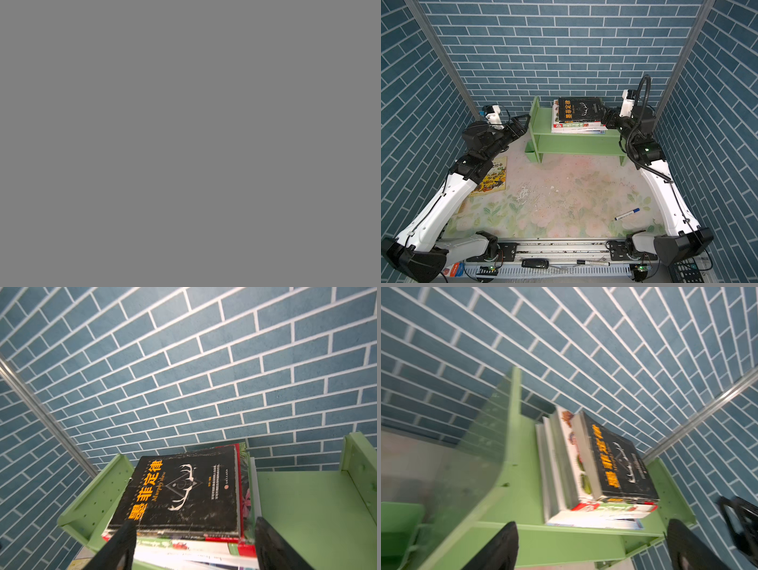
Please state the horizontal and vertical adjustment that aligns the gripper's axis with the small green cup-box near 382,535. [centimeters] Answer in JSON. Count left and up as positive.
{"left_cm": 36.7, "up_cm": -21.7}
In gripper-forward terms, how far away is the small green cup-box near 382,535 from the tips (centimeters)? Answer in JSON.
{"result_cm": 14.4}
